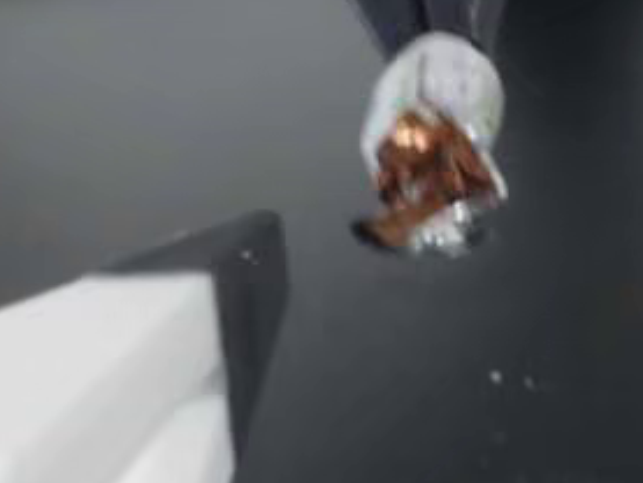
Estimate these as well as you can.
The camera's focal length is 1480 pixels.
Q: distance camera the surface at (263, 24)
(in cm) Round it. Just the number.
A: 58
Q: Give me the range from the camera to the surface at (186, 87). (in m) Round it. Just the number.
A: 0.56
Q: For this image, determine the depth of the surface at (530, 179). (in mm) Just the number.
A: 477
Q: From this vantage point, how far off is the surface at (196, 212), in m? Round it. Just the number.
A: 0.50
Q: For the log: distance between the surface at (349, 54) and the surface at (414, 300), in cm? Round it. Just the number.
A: 14
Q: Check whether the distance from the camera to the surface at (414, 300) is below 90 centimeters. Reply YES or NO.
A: YES
